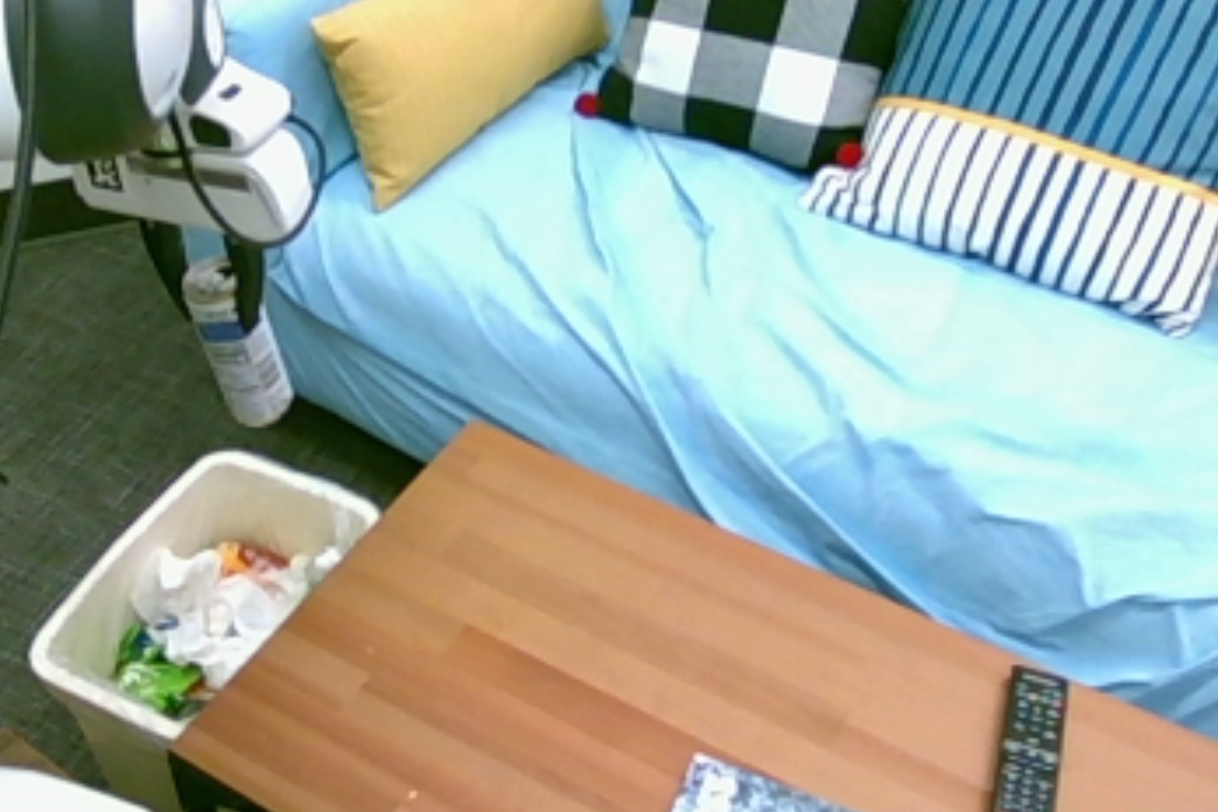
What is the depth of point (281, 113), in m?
0.964
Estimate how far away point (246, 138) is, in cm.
93.6
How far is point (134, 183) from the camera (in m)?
1.031
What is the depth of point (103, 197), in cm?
105.8
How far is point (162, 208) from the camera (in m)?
1.034
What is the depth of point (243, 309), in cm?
107.8
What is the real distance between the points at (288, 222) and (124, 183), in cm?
14.6
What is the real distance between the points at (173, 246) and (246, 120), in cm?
16.8
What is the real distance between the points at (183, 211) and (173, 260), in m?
0.063
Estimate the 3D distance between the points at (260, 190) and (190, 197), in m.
0.072
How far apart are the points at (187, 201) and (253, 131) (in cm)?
10.2
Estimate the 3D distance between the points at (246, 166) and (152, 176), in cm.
10.1
